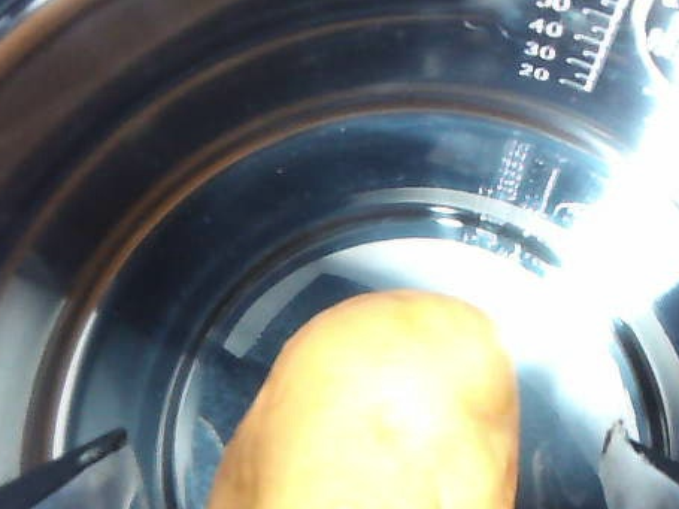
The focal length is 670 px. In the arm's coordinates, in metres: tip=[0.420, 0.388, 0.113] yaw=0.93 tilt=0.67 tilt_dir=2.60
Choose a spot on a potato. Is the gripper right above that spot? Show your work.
Potato: at (366, 476)
Where the gripper would land: (369, 447)
Offset right in the picture ≈ 0.001 m
Offset up in the picture ≈ -0.007 m
Picture right, in the arm's axes = (cos(yaw), sin(yaw)) = (cos(0.93), sin(0.93)) = (0.598, 0.802)
Picture up, in the arm's axes = (-sin(yaw), cos(yaw)) = (-0.802, 0.598)
Move = offset right × picture right + offset up × picture up = 0.001 × (0.598, 0.802) + (-0.007) × (-0.802, 0.598) = (0.006, -0.003) m
Goal = tip + move = (0.420, 0.388) + (0.006, -0.003) = (0.426, 0.385) m
Distance to move = √(0.006² + (-0.003)²) = 0.007 m
Lined up (within 0.02 m)? 0.007 < 0.02, so yes
